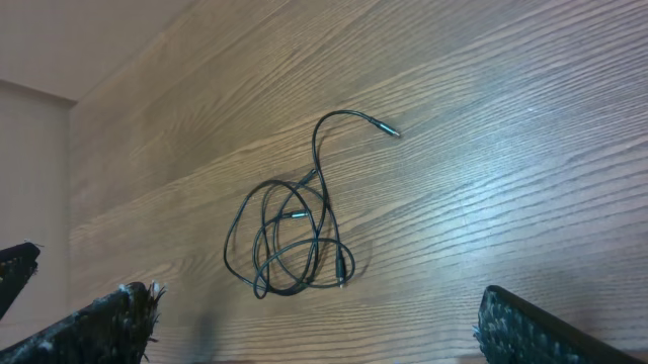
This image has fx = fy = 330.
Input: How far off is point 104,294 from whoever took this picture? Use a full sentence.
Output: The camera is separated from point 104,294 by 777 mm.
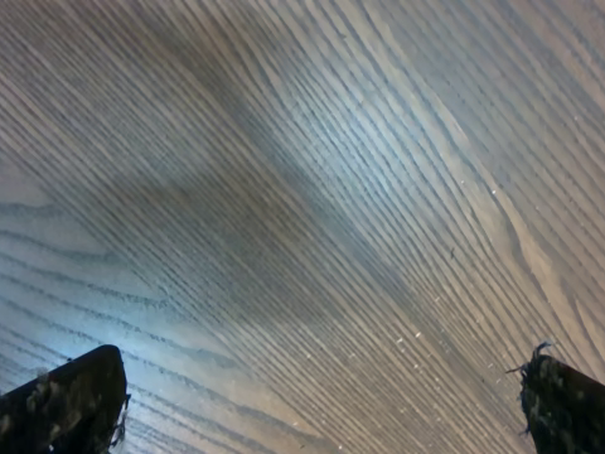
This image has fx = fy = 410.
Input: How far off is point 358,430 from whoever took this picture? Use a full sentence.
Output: The camera is separated from point 358,430 by 233 mm.
